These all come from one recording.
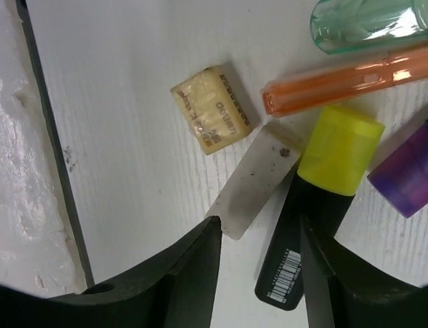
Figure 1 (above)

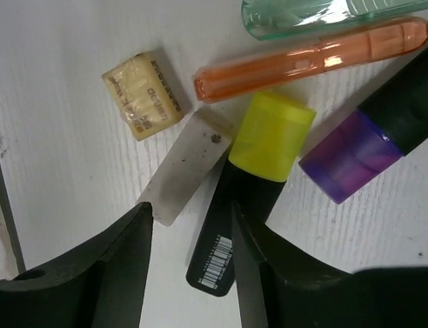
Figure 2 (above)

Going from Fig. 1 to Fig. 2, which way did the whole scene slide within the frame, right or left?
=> left
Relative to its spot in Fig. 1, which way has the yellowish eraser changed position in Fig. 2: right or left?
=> left
